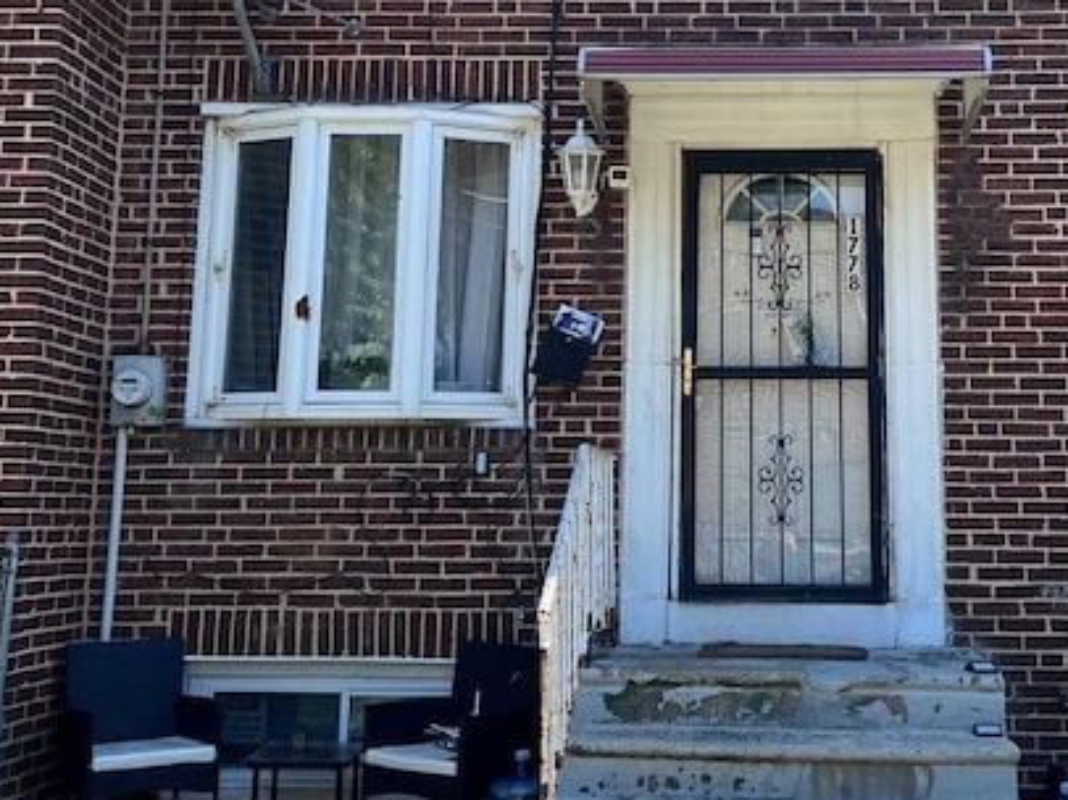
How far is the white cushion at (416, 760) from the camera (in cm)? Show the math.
Edges: (362, 753), (459, 764)
Real span ≈ 38.7 cm
Span in the image = sqrt((459 - 362)^2 + (764 - 753)^2) = 98 px
Focal length ≈ 1660 px
Distance from the camera = focal length * real span / span in the image = 1660 * 38.7 / 98 = 655.5 cm
